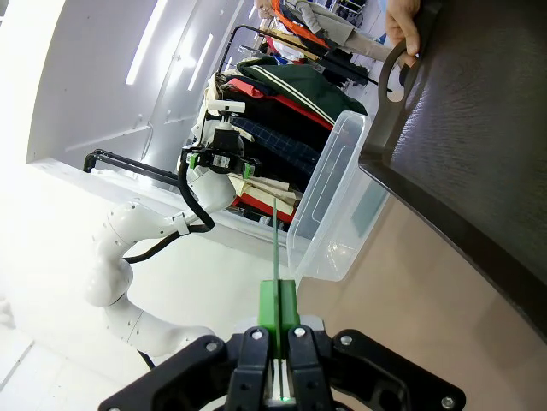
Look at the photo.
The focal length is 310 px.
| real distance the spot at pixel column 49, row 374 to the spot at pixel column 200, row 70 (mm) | 5075 |
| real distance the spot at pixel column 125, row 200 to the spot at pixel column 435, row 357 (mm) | 1901 |
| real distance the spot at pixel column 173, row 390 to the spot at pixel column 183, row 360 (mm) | 13 |
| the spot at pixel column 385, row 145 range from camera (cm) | 43.4 |
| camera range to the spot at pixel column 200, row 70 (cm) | 500.9 |
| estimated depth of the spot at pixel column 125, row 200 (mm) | 1799 |
